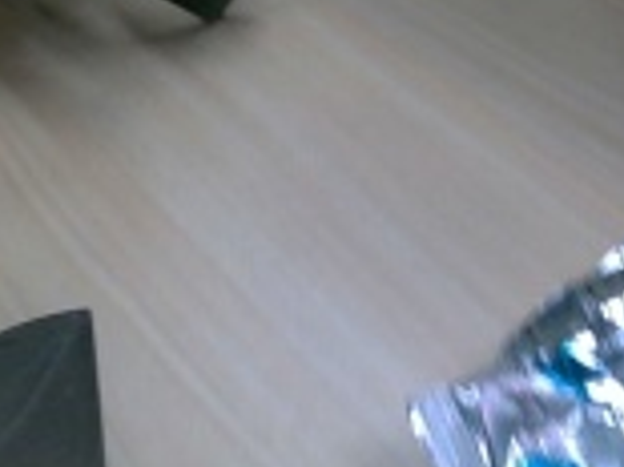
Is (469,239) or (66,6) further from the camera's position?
(66,6)

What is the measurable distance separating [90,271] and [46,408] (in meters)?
0.155

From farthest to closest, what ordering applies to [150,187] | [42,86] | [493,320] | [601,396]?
[42,86]
[150,187]
[493,320]
[601,396]

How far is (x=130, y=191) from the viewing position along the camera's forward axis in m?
0.251

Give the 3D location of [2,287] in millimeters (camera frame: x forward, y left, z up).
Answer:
(231, 81, -15)

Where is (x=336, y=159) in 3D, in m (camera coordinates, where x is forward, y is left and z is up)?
(0.253, -0.007, 0.021)

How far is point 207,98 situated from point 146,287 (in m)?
0.073

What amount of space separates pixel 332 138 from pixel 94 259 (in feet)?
0.250

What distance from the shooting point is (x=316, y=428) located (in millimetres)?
197

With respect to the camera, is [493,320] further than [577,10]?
No

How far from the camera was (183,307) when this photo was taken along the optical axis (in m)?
0.222

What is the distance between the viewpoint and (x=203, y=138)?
0.860ft

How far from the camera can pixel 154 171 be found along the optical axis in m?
0.255

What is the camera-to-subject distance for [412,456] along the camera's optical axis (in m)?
0.191

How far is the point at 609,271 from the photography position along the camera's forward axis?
0.653 ft

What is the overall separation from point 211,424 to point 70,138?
0.110 meters

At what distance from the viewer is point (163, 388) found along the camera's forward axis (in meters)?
0.207

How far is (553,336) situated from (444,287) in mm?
35

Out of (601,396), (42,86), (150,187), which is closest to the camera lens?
(601,396)

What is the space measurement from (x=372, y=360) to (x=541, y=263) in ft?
0.170

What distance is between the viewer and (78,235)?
0.241m

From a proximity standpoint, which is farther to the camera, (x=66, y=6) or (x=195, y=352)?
(x=66, y=6)

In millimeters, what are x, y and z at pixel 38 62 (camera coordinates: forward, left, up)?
(291, 89, 55)
